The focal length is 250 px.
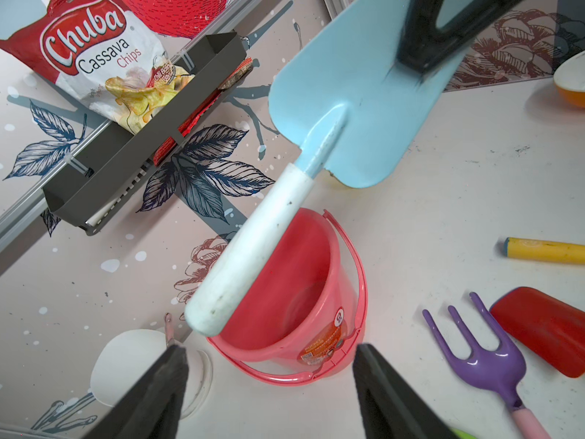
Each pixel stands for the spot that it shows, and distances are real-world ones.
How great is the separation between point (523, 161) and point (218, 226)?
24.89 inches

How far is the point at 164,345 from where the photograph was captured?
1.536ft

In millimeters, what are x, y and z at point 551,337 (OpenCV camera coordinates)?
(270, 116, 287)

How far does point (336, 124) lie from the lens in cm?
11.8

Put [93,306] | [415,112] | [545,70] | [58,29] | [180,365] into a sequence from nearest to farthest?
[180,365] < [415,112] < [58,29] < [93,306] < [545,70]

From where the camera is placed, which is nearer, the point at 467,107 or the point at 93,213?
the point at 93,213

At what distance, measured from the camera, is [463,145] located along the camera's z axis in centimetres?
52.7

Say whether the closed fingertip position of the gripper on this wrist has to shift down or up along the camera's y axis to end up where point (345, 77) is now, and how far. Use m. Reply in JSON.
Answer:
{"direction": "up", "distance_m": 0.106}

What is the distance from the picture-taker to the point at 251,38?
2.017 feet

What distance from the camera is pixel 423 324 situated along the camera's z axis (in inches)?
14.68

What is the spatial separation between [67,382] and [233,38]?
73.6 centimetres

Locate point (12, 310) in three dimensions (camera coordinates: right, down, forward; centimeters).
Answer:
(-52.8, 16.0, 42.1)

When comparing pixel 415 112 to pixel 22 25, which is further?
pixel 22 25

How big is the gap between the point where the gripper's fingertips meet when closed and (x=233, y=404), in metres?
0.444

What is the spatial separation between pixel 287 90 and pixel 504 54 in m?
0.744

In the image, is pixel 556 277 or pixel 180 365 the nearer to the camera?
pixel 180 365

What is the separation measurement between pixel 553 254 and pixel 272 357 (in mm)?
362

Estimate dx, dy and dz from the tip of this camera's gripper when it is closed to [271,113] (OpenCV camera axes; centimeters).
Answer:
(-0.2, -9.5, 1.9)

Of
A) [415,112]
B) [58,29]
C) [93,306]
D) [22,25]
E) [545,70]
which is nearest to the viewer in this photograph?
[415,112]

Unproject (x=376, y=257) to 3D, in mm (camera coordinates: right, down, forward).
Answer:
(153, 65, 474)

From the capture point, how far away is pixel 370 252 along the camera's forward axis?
0.486 metres

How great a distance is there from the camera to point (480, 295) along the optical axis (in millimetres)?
361

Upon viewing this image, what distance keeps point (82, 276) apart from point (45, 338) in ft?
0.429

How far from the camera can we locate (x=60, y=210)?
1.013 ft

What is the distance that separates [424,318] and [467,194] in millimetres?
226

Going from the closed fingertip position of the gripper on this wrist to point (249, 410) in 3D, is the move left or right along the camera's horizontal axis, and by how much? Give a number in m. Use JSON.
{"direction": "left", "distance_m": 0.066}

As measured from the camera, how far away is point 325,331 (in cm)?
29.8
